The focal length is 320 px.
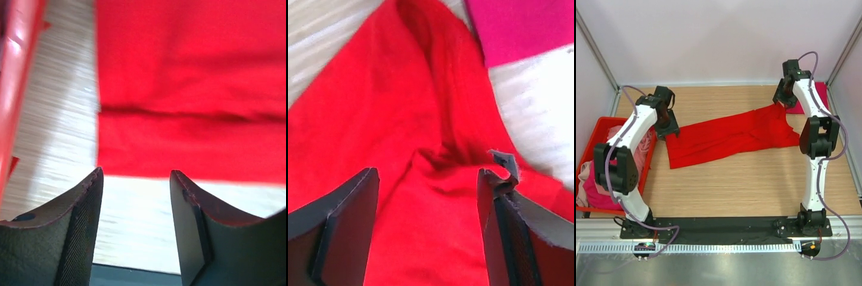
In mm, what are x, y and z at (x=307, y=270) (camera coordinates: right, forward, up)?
(-26, 68, -27)

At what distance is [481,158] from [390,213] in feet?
0.290

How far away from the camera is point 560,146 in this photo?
0.747 feet

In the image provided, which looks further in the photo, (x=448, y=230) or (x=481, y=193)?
(x=448, y=230)

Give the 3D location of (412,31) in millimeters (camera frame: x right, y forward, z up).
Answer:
(-12, 201, 71)

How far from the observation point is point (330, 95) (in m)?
0.223

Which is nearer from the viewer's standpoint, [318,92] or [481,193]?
[481,193]

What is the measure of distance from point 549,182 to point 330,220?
0.614 feet

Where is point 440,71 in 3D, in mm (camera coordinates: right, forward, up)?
(6, 212, 47)

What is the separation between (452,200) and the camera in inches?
9.77

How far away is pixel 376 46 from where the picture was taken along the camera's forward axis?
0.204 m

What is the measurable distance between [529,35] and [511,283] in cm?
14.7

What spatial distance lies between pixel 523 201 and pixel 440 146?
0.134 metres

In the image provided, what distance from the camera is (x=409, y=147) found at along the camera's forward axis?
236 millimetres

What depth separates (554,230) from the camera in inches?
3.09

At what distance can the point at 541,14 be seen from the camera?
0.181 meters

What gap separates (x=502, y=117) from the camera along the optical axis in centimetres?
22.3

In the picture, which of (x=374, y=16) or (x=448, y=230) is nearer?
(x=374, y=16)

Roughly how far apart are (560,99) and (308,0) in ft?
0.581

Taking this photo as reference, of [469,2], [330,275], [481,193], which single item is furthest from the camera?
[469,2]

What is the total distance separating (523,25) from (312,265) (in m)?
0.169

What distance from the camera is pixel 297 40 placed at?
0.697 ft

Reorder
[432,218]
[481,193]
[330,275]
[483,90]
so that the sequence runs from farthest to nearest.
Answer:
[432,218], [483,90], [481,193], [330,275]
